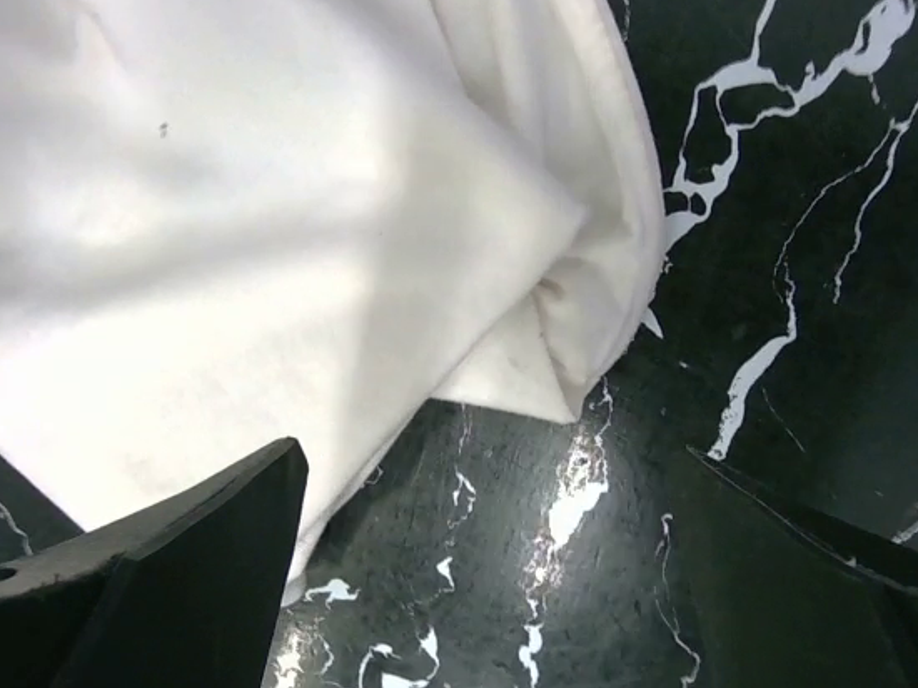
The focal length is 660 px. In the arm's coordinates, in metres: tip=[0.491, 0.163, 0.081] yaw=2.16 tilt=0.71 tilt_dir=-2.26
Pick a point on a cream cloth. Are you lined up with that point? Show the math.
Cream cloth: at (259, 206)
Spot straight below the gripper: (520, 413)
Gap right in the image ≈ -0.073 m
Gap up in the image ≈ 0.062 m
Image right, in the arm's axes = (cos(yaw), sin(yaw)) = (cos(2.16), sin(2.16)) = (-0.556, 0.831)
Image up, in the arm's axes = (-sin(yaw), cos(yaw)) = (-0.831, -0.556)
Move = gap right × image right + gap up × image up = -0.073 × (-0.556, 0.831) + 0.062 × (-0.831, -0.556) = (-0.011, -0.095) m
New position = tip + move = (0.491, 0.163) + (-0.011, -0.095) = (0.480, 0.068) m
Distance to move = √((-0.011)² + (-0.095)²) = 0.096 m
Lined up (within 0.02 m)? 0.096 ≥ 0.02, so no
